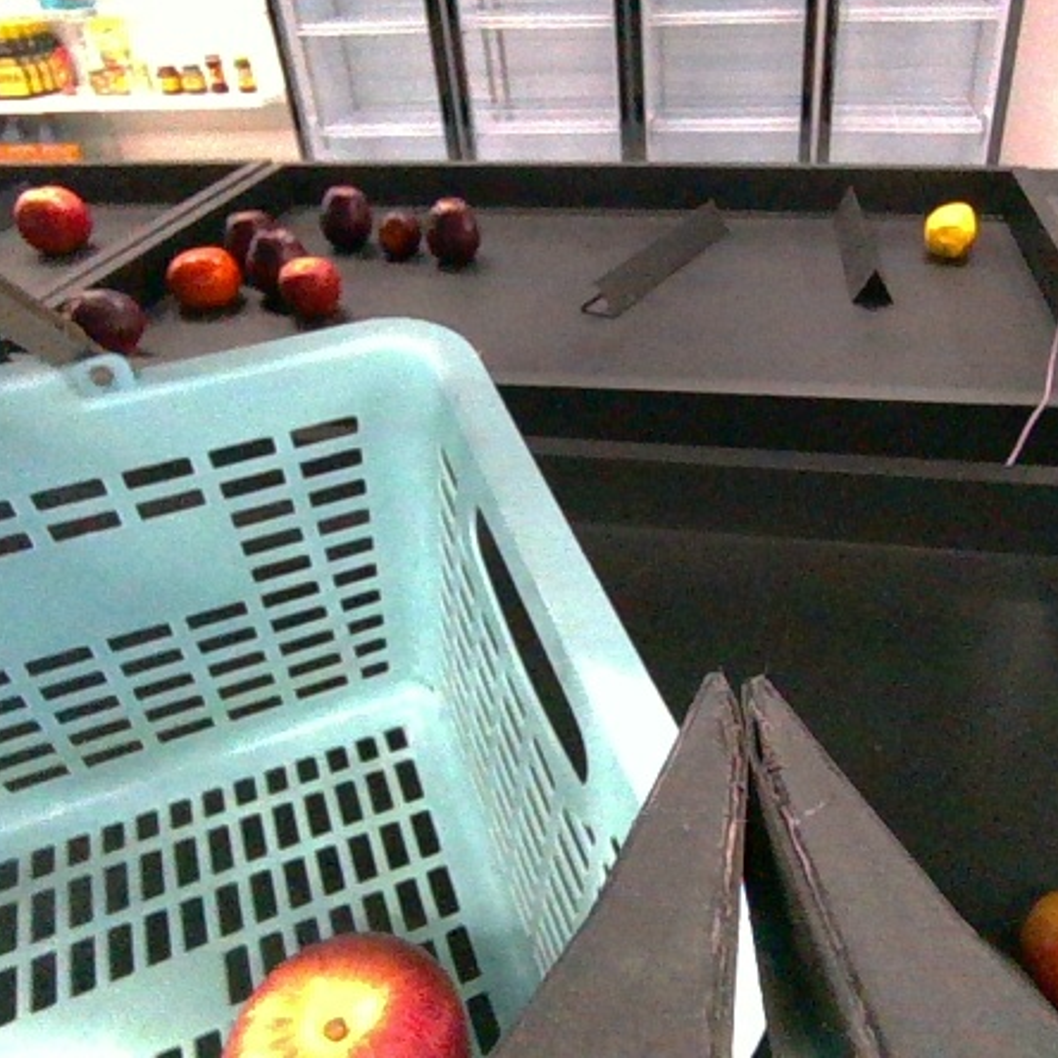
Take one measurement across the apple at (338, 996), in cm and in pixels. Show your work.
Actual size ≈ 6.6 cm
Endpoints: (251, 996), (458, 996)
Apparent size = 458 − 251 = 207 px
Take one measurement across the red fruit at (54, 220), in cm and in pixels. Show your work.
Actual size ≈ 10.8 cm
Endpoints: (19, 232), (89, 209)
Apparent size = √((89 − 19)² + (232 − 209)²) = 74 px
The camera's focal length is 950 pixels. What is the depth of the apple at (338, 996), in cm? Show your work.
Depth = focal length × actual size / apparent size = 950 × 6.6 / 207 = 30.3 cm
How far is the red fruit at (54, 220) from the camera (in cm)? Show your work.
Depth = focal length × actual size / apparent size = 950 × 10.8 / 74 = 138.6 cm
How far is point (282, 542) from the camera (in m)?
0.385
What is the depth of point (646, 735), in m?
0.232
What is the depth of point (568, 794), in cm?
28.6
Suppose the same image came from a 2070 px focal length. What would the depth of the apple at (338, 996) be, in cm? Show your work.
Depth = focal length × actual size / apparent size = 2070 × 6.6 / 207 = 66.0 cm
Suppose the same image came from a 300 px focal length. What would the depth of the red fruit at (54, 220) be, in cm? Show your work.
Depth = focal length × actual size / apparent size = 300 × 10.8 / 74 = 43.8 cm
